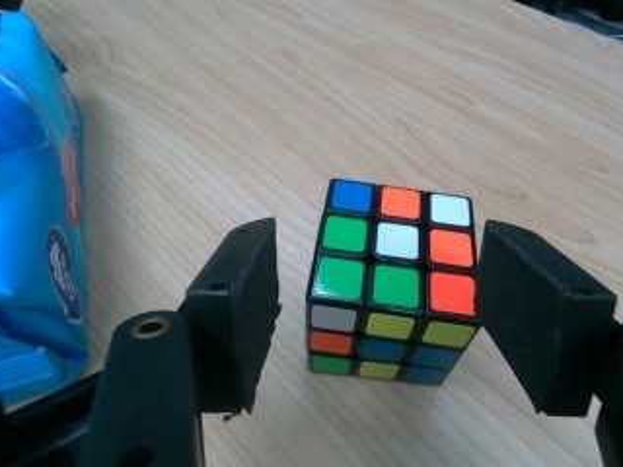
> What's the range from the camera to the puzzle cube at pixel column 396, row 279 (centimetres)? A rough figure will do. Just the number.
13
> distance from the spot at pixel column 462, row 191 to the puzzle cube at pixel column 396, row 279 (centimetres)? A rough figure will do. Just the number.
13
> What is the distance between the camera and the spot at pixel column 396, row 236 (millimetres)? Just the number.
146
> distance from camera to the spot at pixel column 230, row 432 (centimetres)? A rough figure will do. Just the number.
16
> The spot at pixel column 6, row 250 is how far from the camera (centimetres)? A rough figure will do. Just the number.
13
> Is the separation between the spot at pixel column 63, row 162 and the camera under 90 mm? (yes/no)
No
